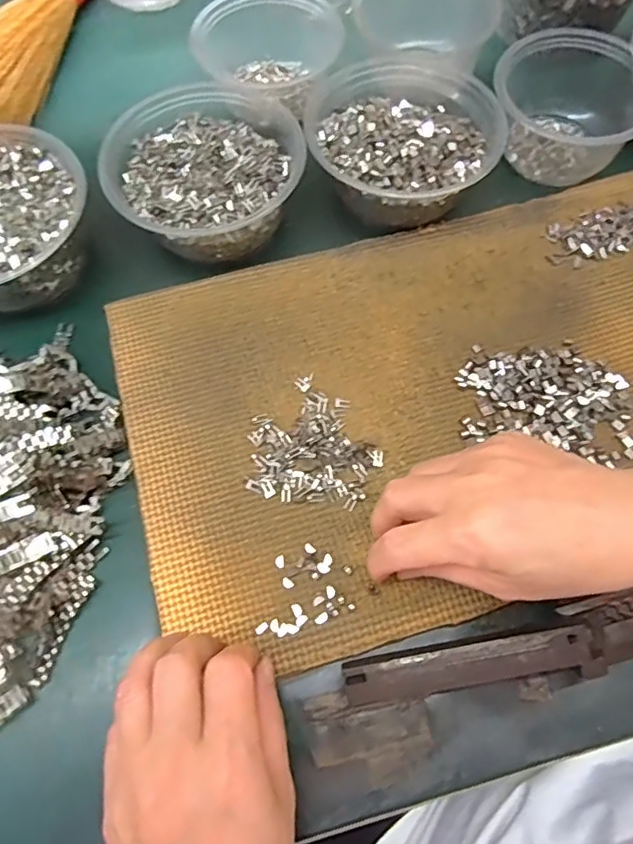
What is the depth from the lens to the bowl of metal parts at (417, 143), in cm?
41.3
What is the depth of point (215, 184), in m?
0.373
